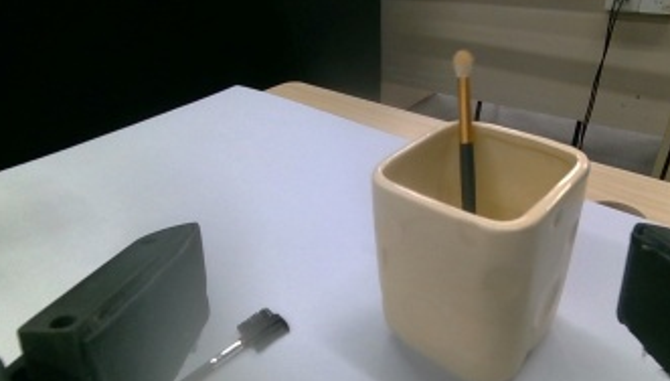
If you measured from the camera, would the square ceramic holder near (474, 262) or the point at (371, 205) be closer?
The square ceramic holder near (474, 262), by the look of it.
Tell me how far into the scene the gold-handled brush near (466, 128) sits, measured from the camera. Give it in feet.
0.8 feet.
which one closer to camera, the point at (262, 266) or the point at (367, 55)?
The point at (262, 266) is nearer the lens.
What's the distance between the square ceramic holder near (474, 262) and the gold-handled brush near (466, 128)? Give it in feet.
My estimate is 0.3 feet.
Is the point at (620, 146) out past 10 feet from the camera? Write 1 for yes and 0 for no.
0
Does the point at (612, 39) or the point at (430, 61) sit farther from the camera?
The point at (430, 61) is deeper.
